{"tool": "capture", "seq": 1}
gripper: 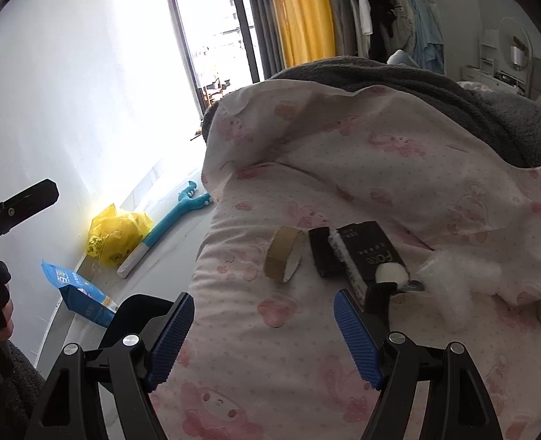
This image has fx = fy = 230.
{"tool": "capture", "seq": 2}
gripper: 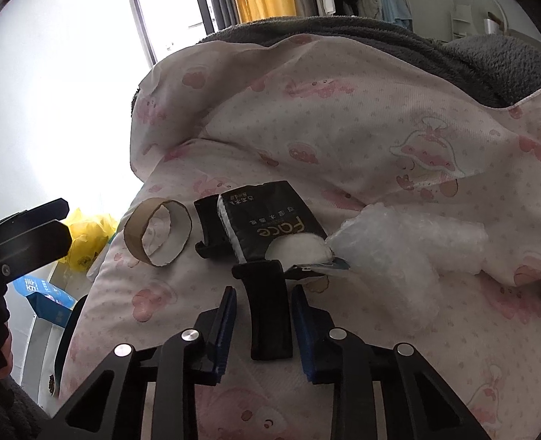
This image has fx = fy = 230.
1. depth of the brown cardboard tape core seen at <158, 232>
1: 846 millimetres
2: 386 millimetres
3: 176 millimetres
3
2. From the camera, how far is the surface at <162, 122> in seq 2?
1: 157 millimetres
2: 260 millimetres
2
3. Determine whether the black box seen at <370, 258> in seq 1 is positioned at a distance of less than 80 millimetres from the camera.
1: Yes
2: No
2
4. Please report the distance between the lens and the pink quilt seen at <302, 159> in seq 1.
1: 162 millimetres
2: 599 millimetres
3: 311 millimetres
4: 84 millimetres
3
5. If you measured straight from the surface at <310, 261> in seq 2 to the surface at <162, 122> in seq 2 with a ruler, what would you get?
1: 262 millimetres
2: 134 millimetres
1
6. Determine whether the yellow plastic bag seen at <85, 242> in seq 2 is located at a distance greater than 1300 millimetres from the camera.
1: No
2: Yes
1
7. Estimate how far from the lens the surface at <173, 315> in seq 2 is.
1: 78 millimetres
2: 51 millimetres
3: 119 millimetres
3
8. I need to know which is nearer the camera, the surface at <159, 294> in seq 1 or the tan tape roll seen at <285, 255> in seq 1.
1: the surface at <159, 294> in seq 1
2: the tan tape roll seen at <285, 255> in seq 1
2
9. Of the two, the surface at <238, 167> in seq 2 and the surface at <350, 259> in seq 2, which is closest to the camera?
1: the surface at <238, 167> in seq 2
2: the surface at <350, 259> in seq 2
2
